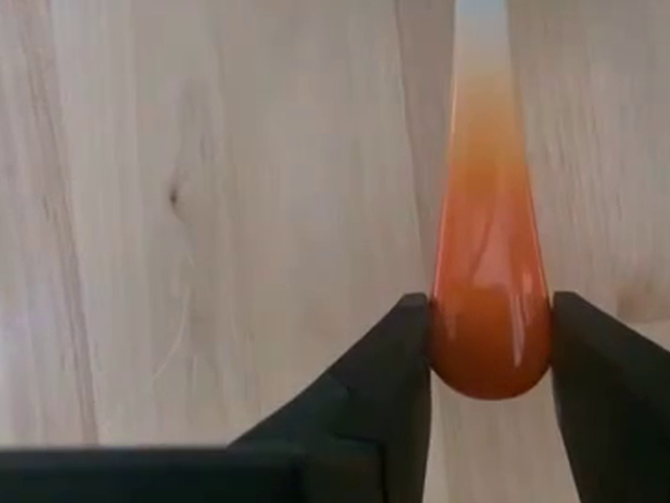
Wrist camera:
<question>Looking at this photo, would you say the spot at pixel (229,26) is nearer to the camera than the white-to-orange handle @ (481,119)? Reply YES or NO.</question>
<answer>NO.</answer>
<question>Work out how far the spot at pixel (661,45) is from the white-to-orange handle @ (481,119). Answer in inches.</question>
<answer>2.3in.</answer>
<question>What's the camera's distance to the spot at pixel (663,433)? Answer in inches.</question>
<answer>2.3in.</answer>
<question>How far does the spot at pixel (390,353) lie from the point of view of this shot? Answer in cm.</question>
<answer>8.0cm.</answer>
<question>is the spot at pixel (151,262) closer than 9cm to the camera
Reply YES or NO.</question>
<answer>NO.</answer>
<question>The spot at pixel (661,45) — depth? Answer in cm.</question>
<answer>12.9cm.</answer>
